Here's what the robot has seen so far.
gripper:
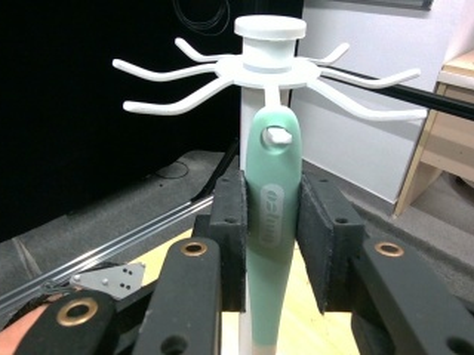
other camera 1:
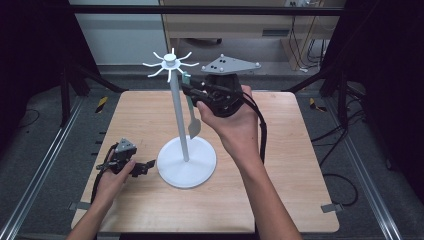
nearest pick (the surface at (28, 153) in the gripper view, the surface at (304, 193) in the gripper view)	The surface at (304, 193) in the gripper view.
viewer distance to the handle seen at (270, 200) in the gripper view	0.3 feet.
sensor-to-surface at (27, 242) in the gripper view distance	4.6 feet.
